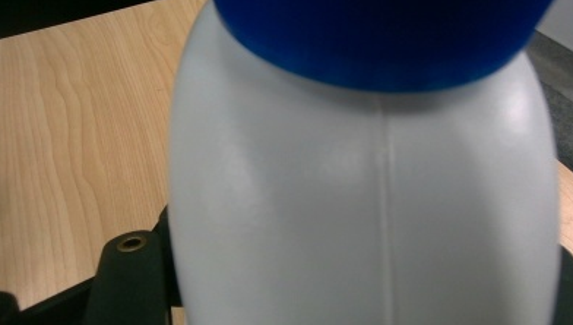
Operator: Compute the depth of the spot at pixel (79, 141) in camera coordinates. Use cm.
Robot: approx. 29.4 centimetres
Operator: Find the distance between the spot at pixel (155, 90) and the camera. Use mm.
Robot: approx. 333 millimetres
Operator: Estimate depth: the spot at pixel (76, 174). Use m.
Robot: approx. 0.272 metres
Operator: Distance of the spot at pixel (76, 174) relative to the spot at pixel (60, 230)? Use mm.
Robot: approx. 52 millimetres
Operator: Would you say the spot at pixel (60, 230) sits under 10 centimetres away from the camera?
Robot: no
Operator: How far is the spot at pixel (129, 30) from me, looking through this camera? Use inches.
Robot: approx. 15.6 inches
